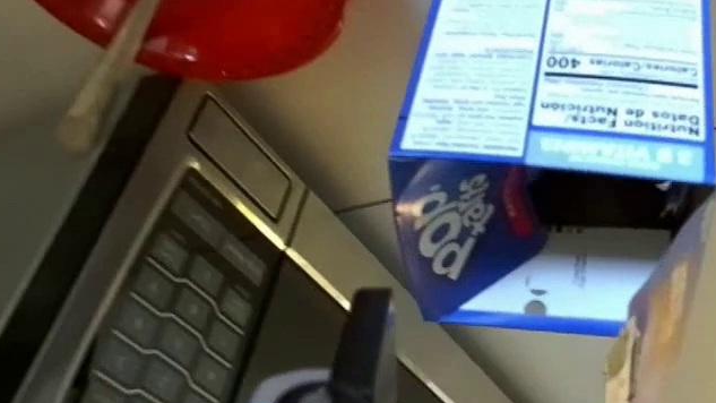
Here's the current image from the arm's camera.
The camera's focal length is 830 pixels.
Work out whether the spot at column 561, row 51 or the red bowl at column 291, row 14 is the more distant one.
The red bowl at column 291, row 14

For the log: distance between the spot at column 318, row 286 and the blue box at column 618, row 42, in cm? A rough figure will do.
23 centimetres

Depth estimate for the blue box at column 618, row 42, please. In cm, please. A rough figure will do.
26 centimetres

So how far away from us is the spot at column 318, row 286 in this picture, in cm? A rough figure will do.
44 centimetres

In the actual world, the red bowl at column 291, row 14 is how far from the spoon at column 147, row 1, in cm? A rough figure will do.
6 centimetres

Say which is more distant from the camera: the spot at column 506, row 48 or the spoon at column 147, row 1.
The spoon at column 147, row 1

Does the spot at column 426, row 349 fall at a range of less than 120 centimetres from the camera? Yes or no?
Yes

